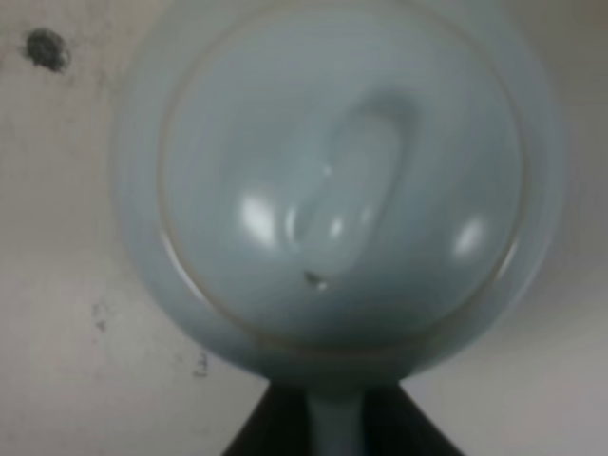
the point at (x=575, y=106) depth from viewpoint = 5.8 inches.
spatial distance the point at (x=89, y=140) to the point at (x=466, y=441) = 5.1 inches.
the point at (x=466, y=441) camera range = 6.3 inches.
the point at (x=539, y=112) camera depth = 5.7 inches.
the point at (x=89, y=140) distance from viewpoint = 5.8 inches.
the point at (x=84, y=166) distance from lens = 5.8 inches.
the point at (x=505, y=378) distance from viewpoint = 6.2 inches.
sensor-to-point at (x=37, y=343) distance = 6.1 inches.
